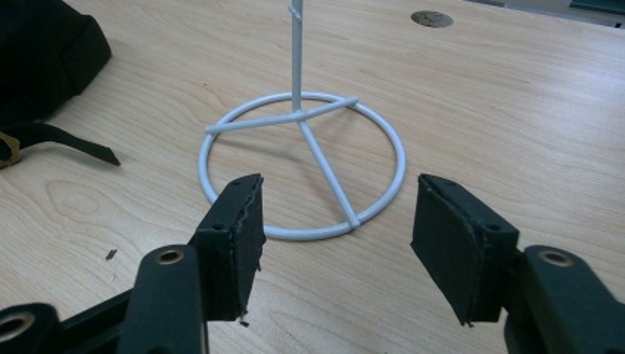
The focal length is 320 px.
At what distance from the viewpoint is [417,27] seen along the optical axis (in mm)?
359

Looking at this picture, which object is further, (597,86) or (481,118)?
(597,86)

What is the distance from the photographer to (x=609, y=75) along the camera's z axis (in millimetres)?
292

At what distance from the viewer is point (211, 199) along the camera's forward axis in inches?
7.35

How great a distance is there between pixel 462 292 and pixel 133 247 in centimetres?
16.0

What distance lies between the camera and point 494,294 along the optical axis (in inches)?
2.86

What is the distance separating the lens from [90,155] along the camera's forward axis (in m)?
0.215

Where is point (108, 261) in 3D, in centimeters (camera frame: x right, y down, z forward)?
(-10.4, 4.4, 16.3)

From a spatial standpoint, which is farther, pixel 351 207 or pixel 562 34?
pixel 562 34

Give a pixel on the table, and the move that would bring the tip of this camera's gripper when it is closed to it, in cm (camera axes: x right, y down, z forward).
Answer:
(376,266), offset (2.4, 3.9, 5.1)

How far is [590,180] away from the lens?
205 millimetres

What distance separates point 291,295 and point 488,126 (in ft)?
0.635

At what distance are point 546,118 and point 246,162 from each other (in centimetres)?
23.2

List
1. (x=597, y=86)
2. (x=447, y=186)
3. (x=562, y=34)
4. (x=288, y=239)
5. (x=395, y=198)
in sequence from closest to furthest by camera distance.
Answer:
(x=447, y=186), (x=288, y=239), (x=395, y=198), (x=597, y=86), (x=562, y=34)

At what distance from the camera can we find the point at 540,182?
203 mm

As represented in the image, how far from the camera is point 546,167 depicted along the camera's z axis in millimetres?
212

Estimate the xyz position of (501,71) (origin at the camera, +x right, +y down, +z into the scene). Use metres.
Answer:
(0.176, -0.098, 0.295)

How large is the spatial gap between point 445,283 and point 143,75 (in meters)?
0.297
